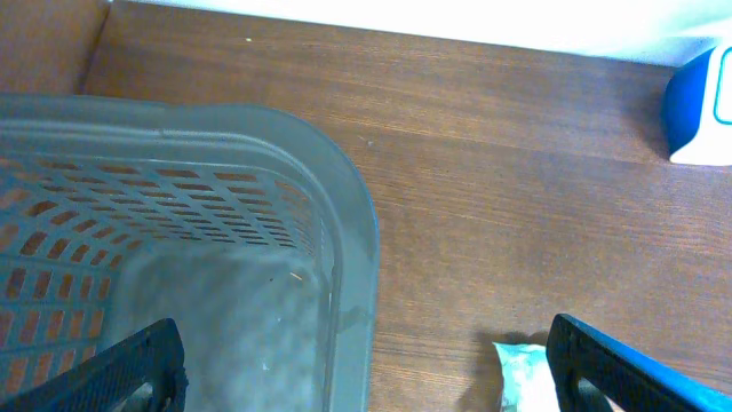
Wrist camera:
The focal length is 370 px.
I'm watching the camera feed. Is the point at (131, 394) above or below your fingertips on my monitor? below
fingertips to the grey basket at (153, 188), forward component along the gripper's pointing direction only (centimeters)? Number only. 15.8
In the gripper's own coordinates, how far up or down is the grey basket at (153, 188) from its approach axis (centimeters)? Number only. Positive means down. 2.6
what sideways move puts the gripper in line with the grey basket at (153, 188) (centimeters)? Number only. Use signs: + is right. -14.4
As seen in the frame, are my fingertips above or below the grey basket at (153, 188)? below
